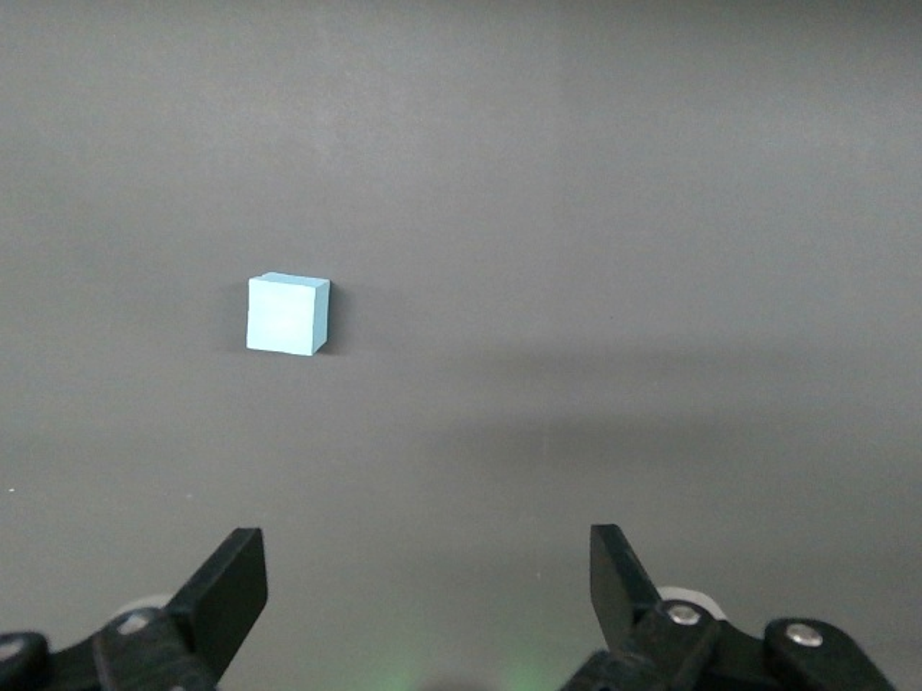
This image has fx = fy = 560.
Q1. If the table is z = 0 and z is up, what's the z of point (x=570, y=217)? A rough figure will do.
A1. 0.00m

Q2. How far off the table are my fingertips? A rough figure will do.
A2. 0.39m

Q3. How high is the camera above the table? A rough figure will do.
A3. 0.54m

